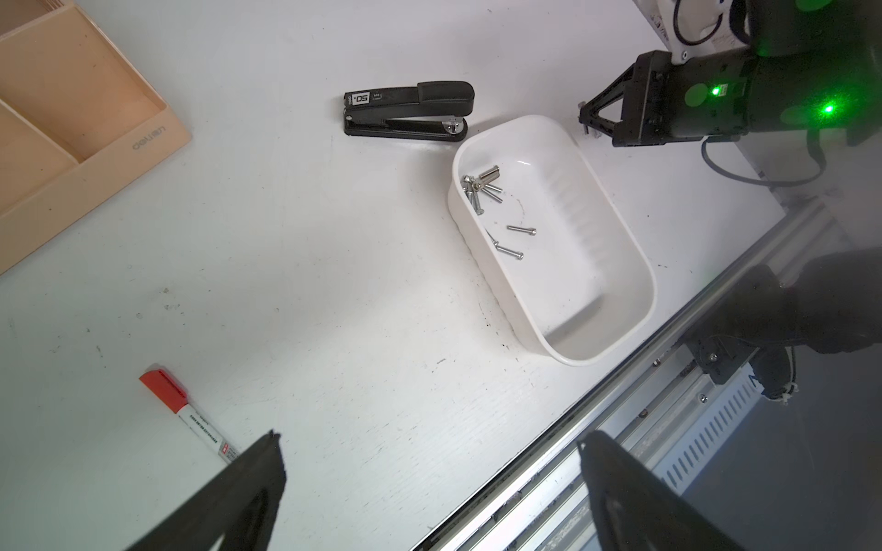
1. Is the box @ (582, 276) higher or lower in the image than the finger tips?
Higher
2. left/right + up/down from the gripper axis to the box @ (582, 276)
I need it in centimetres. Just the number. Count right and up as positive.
[+18.4, -9.2]
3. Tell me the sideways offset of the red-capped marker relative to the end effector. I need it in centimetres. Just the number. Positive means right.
-21.5
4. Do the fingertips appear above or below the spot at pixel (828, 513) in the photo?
Above
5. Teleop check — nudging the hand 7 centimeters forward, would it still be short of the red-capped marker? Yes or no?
Yes
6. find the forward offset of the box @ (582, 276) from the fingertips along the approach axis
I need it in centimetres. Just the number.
28.1
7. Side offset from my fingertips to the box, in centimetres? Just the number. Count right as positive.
+18.4
